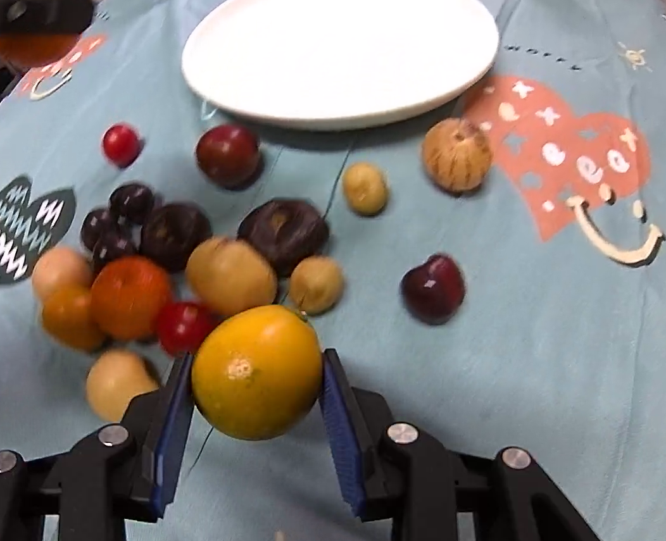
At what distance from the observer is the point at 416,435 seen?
0.077 m

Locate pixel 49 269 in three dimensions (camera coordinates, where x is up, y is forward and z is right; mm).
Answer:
(0, 194, -174)

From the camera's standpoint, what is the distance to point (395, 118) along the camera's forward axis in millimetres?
220

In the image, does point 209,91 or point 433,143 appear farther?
point 209,91

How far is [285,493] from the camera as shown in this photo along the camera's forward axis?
0.518 ft

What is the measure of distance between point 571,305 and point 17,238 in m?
0.400

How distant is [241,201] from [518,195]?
0.561 ft

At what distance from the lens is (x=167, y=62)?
1.044ft

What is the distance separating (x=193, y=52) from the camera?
0.272 metres

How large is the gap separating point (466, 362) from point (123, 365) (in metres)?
0.166

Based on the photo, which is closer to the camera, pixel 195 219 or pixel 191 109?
pixel 195 219

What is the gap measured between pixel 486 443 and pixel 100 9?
27.67 inches

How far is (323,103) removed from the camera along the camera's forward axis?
0.255 metres

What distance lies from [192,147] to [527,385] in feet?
0.855

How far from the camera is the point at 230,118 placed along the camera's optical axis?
0.266 meters

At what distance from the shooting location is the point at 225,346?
0.316 feet

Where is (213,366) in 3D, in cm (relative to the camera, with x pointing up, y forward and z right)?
(-2.5, 9.4, -3.0)

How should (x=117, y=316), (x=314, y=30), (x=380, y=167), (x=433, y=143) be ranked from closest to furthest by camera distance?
(x=117, y=316) < (x=433, y=143) < (x=380, y=167) < (x=314, y=30)

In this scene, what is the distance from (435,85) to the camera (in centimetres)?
24.9

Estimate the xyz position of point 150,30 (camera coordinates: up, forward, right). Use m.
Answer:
(0.291, 0.363, -0.205)

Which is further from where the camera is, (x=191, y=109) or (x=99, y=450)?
(x=191, y=109)

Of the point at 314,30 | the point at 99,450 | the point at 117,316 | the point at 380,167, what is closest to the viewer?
the point at 99,450

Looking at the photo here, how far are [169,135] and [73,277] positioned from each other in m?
0.134
